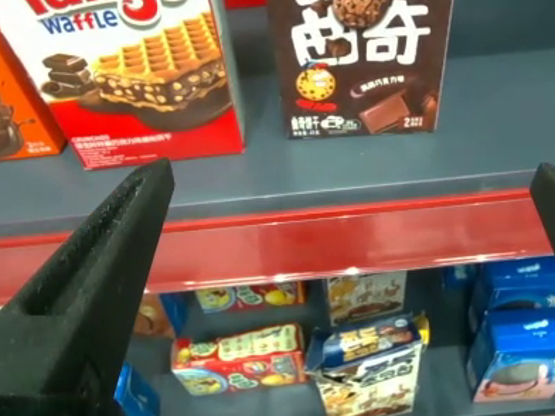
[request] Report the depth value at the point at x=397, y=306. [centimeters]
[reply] 63.1 cm
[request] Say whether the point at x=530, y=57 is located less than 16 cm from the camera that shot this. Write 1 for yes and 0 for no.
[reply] 0
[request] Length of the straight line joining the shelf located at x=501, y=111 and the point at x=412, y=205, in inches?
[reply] 3.8 in
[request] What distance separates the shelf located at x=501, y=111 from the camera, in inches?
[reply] 10.9 in
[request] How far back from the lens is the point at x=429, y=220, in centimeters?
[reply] 24.4 cm
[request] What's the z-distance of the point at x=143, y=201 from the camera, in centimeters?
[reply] 11.1 cm
